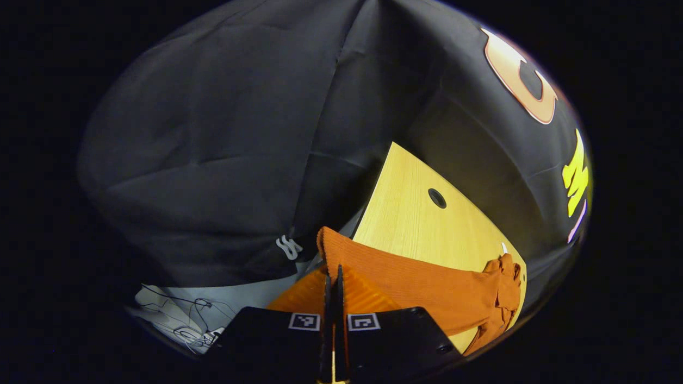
Camera-wise, the spot at (x=432, y=300) or the spot at (x=483, y=195), which is closer? The spot at (x=432, y=300).
Compute the depth of the spot at (x=339, y=65) in camera coordinates. [centimeters] 26.5 cm.
From the camera's point of view, which is nearer: the sleeve cuff at pixel (x=331, y=253) or the spot at (x=296, y=204)? The sleeve cuff at pixel (x=331, y=253).
Depth estimate for the spot at (x=265, y=123), please. [centimeters] 29.0 cm.
How far off is the spot at (x=368, y=218) from whoever took this picture? [centimeters] 18.6 cm.
